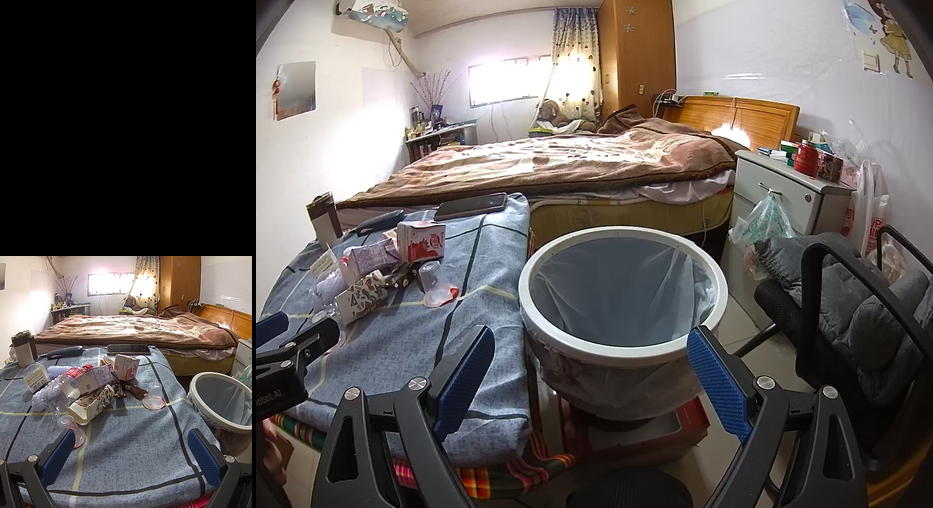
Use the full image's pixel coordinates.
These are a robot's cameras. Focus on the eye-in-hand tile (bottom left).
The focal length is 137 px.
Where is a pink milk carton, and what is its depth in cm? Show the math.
Position in the image: (126, 369)
Edges: (122, 380), (128, 355)
Apparent size = √((128 − 122)² + (380 − 355)²) = 26 px
Actual size ≈ 5.4 cm
Depth = focal length × actual size ÷ apparent size = 137 × 5.4 ÷ 26 = 28.5 cm
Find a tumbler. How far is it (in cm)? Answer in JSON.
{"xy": [23, 348], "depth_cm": 36.7}
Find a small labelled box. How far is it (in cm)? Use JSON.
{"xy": [36, 379], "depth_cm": 27.9}
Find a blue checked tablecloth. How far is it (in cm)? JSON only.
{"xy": [128, 450], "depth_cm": 18.8}
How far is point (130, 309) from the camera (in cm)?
235.6
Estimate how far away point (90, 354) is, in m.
0.466
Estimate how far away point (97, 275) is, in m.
2.003
